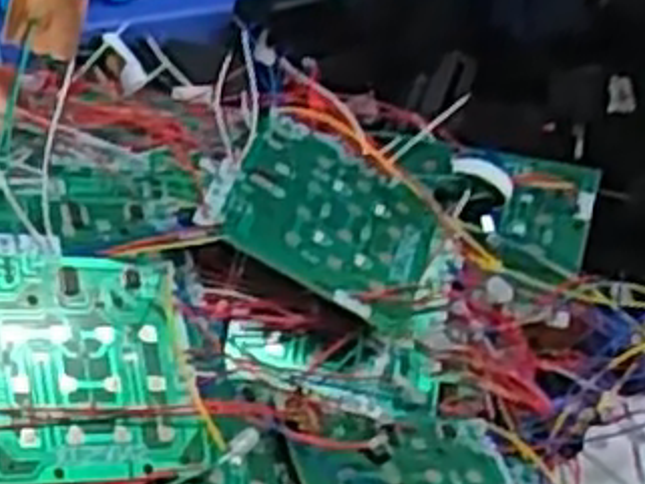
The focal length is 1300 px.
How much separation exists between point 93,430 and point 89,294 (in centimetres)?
4.2

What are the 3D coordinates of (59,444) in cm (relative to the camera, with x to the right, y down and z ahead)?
(-7.1, 5.5, 34.7)

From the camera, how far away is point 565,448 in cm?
43.5

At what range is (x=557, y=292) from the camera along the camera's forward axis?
1.564 feet

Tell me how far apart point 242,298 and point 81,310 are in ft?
0.209

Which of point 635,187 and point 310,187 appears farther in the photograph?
point 635,187

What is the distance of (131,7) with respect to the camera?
2.114 ft

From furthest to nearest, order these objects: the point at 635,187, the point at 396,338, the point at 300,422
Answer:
the point at 635,187 > the point at 396,338 > the point at 300,422

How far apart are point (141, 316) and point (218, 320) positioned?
3.4cm

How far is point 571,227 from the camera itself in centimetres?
49.8

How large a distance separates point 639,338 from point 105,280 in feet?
0.648

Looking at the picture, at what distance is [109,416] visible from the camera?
36.0 cm

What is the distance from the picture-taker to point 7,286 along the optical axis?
359mm

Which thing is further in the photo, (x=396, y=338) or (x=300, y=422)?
(x=396, y=338)

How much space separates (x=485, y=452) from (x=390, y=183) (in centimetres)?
9.9

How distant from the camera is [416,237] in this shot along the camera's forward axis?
17.71 inches

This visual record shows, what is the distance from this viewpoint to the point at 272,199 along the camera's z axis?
1.408 feet

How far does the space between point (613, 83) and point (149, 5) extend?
22.4 centimetres

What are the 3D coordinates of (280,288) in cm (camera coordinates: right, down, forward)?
(-1.3, 1.5, 41.9)

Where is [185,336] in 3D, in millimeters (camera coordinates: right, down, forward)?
(-41, 28, 393)

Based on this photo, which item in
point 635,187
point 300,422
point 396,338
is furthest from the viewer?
point 635,187

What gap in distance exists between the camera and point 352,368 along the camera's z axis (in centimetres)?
42.6
